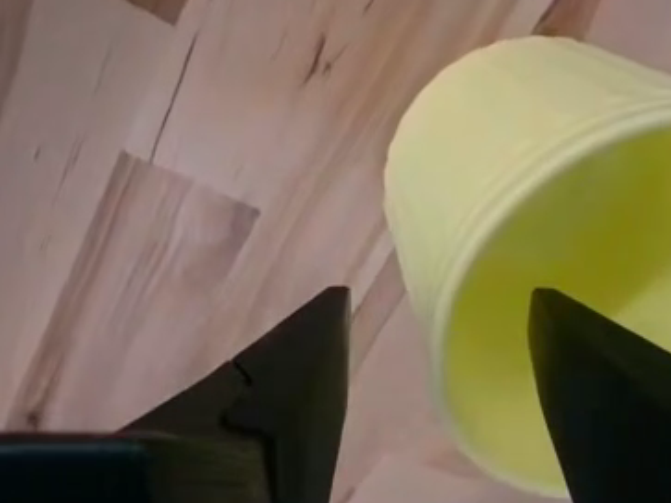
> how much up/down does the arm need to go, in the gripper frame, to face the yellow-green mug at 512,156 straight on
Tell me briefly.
Estimate: 2.8 centimetres up.
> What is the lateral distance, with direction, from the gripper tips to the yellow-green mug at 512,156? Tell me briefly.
Should be 1.1 centimetres to the right.
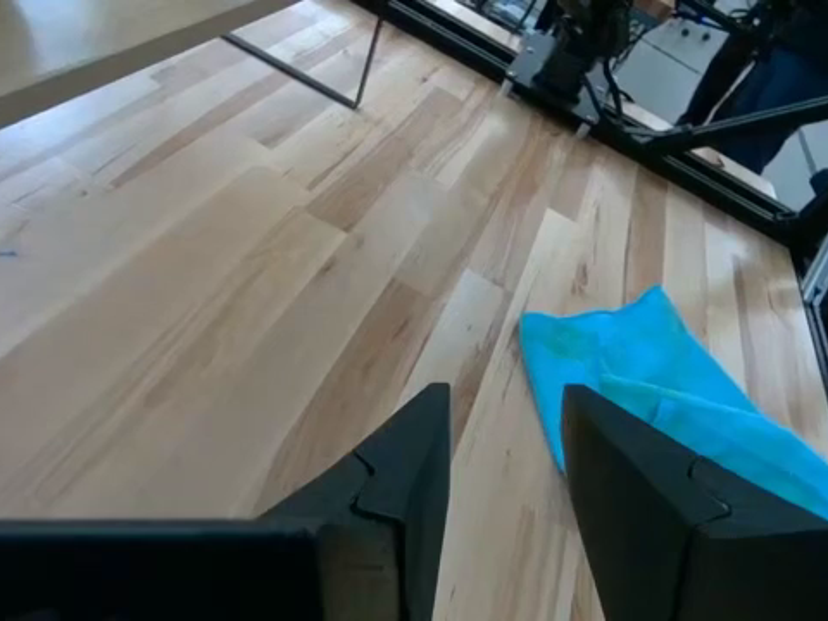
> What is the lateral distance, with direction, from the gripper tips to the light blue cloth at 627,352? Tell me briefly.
Should be 11.5 centimetres to the right.
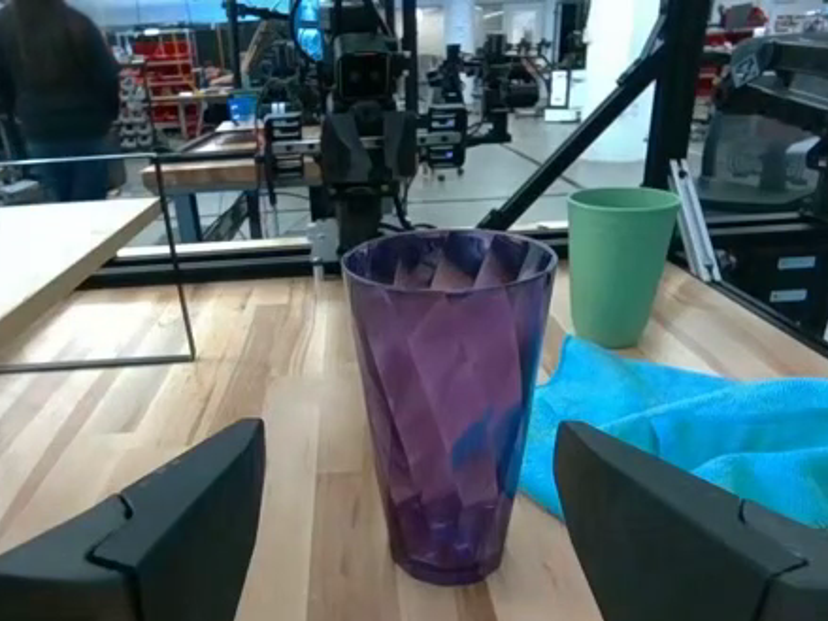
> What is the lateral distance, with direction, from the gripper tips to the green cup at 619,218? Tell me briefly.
Should be 18.2 centimetres to the right.
